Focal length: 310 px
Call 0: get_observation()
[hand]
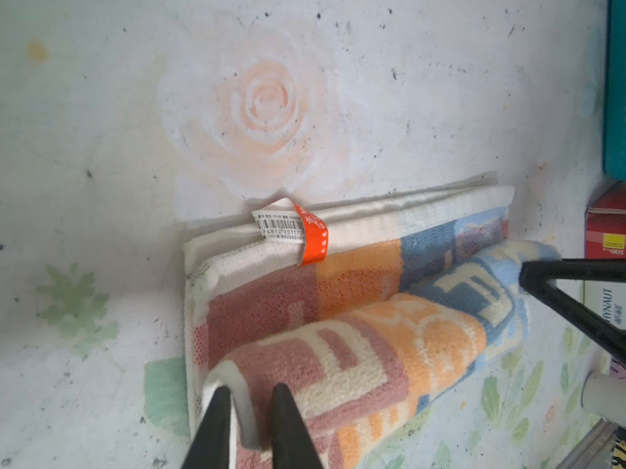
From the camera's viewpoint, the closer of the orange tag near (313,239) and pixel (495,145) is the orange tag near (313,239).
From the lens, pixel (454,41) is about 22.0 cm away.
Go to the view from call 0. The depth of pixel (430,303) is 17.9 cm.
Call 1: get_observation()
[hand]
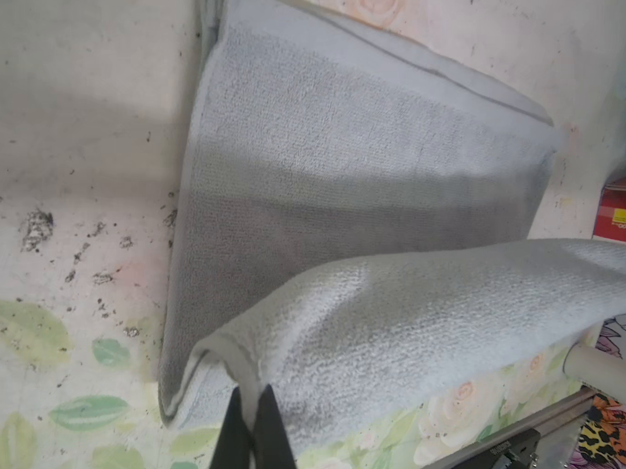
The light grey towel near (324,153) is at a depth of 19.0 cm.
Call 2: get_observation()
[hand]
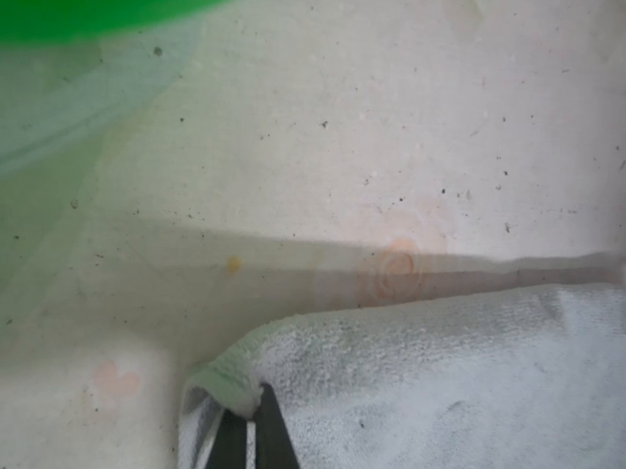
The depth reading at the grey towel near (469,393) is 18.6 cm.
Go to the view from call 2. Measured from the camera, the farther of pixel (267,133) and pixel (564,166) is pixel (564,166).
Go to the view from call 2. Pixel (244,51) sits 11.9 cm from the camera.
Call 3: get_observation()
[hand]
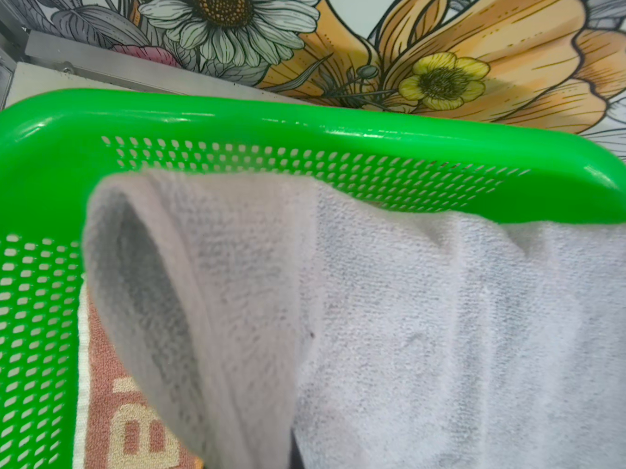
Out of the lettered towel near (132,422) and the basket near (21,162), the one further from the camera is the lettered towel.
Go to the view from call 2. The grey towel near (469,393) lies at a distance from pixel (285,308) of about 11.6 cm.
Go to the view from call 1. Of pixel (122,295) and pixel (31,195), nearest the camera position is pixel (31,195).
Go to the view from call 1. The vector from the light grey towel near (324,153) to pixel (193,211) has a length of 8.4 cm.
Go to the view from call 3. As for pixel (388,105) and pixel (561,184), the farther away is pixel (388,105).
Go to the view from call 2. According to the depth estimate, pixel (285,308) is 13.7 cm from the camera.
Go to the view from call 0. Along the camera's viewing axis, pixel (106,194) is 10.2 cm out.
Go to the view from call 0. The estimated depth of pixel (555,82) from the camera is 31.6 cm.
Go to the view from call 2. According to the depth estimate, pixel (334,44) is 14.0 cm from the camera.
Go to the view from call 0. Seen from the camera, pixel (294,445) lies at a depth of 7.1 cm.
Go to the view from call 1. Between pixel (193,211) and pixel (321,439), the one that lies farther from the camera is pixel (193,211).
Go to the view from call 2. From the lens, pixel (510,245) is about 21.5 cm away.
